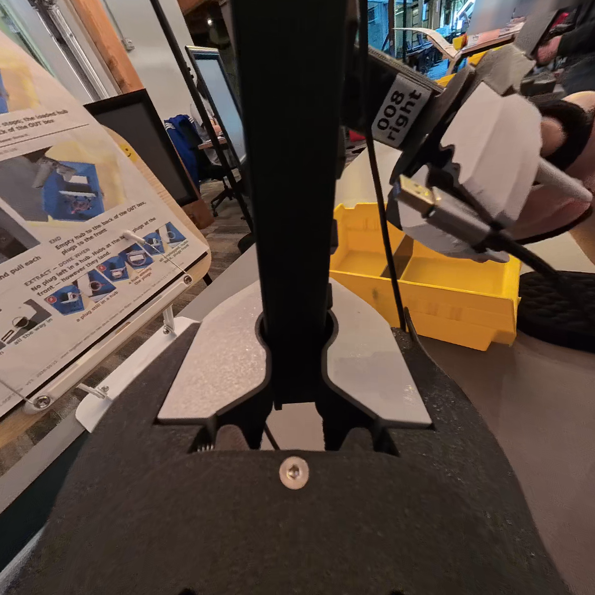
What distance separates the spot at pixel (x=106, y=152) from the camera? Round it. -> 31 centimetres
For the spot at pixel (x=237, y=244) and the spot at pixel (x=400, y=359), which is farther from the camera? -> The spot at pixel (x=237, y=244)
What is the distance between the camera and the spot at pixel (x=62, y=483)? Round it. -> 32 centimetres
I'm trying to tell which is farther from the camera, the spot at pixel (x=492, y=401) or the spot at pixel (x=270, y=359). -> The spot at pixel (x=492, y=401)
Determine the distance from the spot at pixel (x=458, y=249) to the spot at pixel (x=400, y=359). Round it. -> 5 centimetres
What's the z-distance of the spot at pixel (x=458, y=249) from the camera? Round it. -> 10 centimetres
